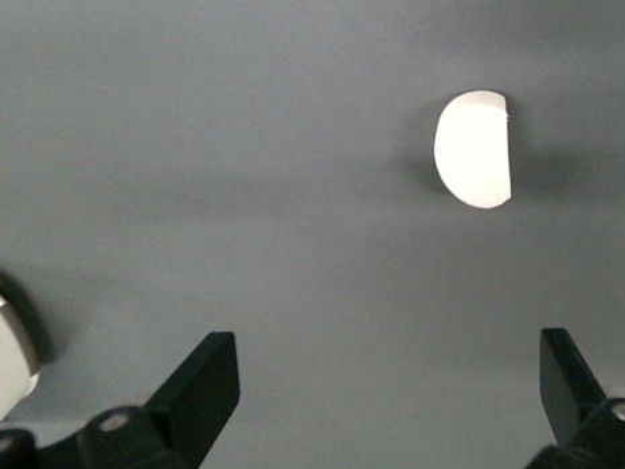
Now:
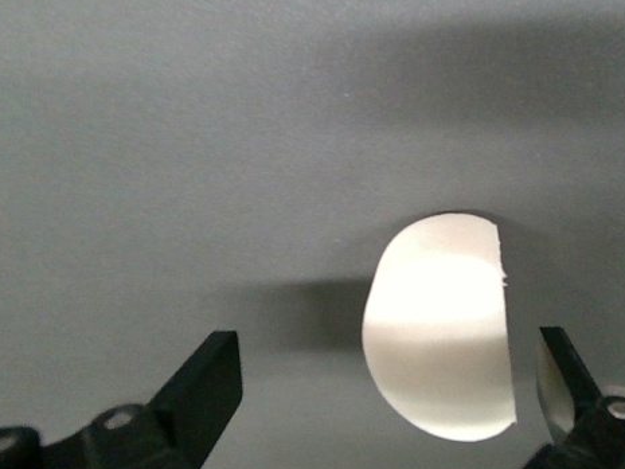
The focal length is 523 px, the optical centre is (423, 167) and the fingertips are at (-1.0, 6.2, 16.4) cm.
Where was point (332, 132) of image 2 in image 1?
[419, 47]
